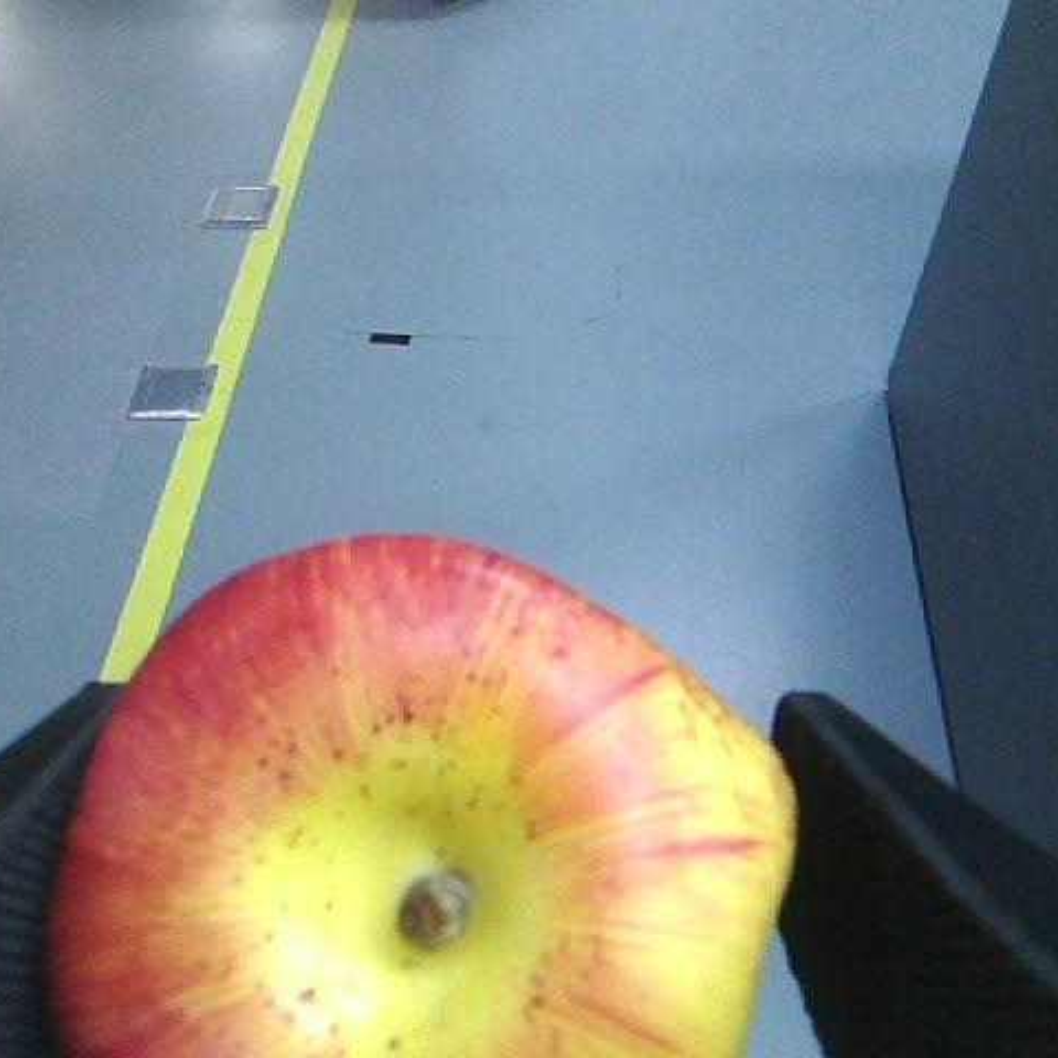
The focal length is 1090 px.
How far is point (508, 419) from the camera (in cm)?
156.7
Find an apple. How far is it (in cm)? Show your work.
Position in the image: (408, 805)
Opposite edges: (80, 796), (792, 796)
Size in pixels = 792 - 80 = 712 px
Actual size ≈ 7.1 cm
Depth = focal length · actual size / size in pixels = 1090 · 7.1 / 712 = 10.9 cm
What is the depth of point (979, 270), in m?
1.158
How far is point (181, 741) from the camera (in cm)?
10.5
